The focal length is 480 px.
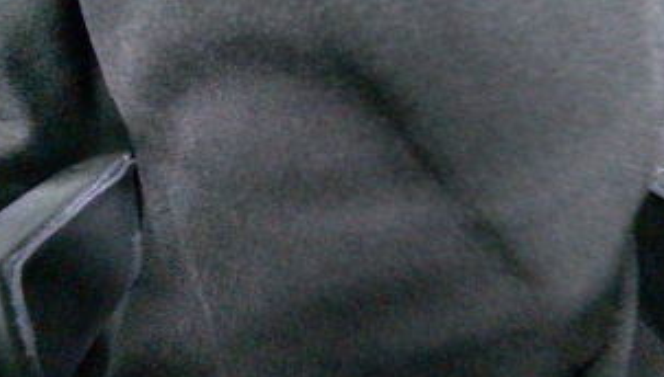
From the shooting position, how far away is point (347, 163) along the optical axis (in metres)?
0.08

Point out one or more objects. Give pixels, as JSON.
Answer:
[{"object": "black garment", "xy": [362, 128]}]

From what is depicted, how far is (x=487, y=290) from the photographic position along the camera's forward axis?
82mm

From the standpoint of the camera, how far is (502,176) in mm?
77

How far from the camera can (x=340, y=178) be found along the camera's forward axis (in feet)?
0.26

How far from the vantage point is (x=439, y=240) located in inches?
3.15

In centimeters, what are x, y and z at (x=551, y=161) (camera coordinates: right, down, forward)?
(3.6, -0.5, 7.7)

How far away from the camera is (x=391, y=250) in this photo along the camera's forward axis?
80 mm

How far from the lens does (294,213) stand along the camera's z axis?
3.14 inches

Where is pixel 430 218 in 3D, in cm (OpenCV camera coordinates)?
(1.6, 0.5, 8.0)

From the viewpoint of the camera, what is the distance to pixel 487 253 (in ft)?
0.26
